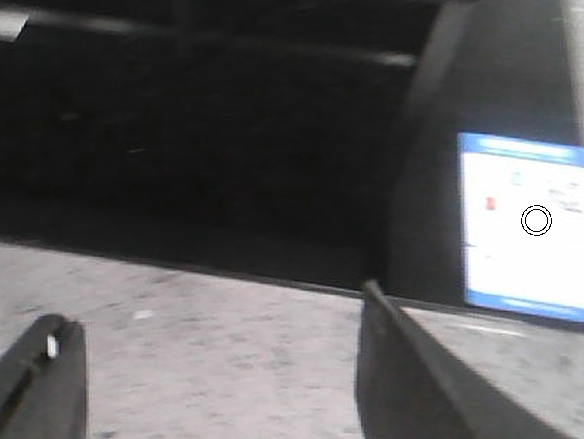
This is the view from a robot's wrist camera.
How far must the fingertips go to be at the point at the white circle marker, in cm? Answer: 17.0 centimeters.
